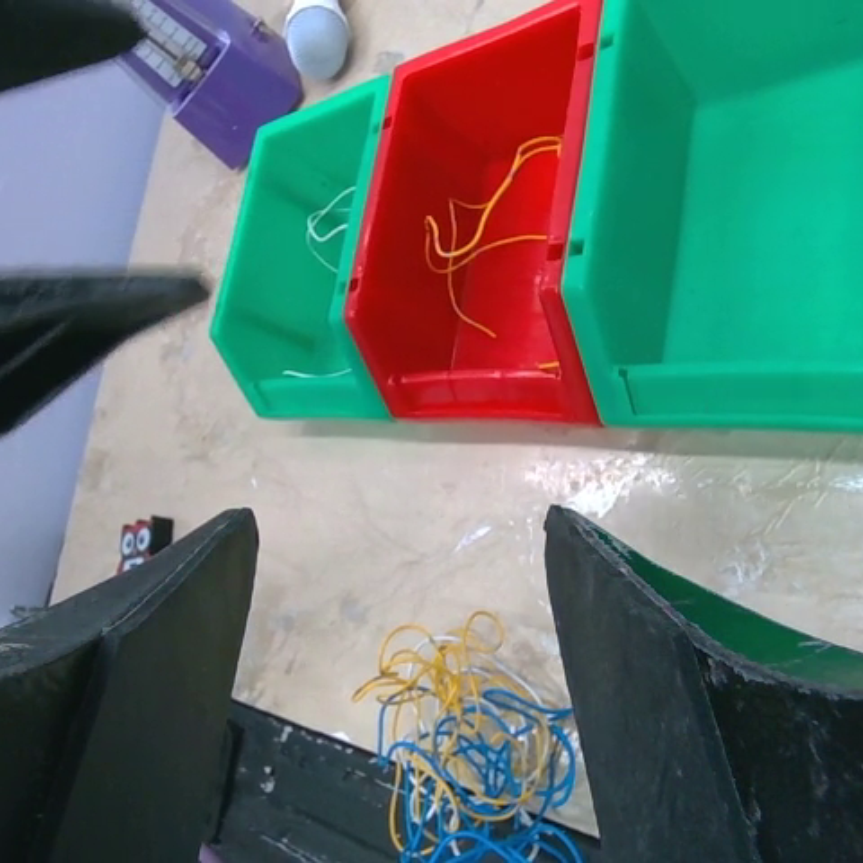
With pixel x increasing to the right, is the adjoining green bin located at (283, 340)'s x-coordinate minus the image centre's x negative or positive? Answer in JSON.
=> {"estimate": "negative"}
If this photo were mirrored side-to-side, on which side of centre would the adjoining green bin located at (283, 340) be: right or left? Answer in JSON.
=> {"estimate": "right"}
